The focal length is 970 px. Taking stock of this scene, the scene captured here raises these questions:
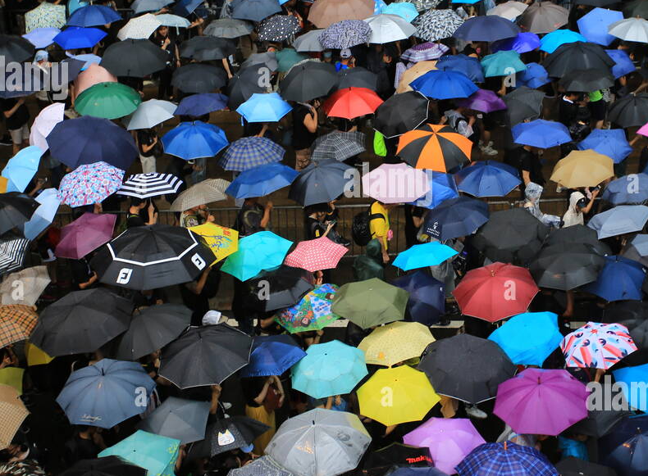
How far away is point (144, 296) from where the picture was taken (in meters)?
9.42

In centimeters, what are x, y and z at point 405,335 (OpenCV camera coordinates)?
(70, 83, 828)

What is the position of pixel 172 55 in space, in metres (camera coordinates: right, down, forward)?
(-2.15, -2.61, 14.01)

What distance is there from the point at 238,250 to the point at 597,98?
5.23m

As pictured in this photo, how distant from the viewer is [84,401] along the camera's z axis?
768 centimetres

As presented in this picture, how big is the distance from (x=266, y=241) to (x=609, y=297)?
326 cm

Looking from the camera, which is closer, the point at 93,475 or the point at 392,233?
the point at 93,475

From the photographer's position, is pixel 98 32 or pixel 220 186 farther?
pixel 98 32

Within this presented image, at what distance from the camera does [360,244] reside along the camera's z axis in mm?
10312

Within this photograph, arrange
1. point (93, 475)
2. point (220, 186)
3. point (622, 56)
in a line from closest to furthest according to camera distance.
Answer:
point (93, 475)
point (220, 186)
point (622, 56)

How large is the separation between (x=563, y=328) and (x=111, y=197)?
16.4 ft

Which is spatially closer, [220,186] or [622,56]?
[220,186]

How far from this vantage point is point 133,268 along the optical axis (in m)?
8.74

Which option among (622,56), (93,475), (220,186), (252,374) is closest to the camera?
(93,475)

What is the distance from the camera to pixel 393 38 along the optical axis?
12477mm

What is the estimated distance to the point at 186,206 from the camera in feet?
32.7

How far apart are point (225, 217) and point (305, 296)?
316 cm

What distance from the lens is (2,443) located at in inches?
294

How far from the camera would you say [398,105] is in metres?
11.3

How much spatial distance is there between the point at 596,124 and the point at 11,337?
731 cm

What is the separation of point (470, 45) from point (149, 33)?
4.38m

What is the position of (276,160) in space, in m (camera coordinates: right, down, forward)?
(-0.52, -0.84, 10.69)

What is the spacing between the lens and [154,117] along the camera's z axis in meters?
11.8
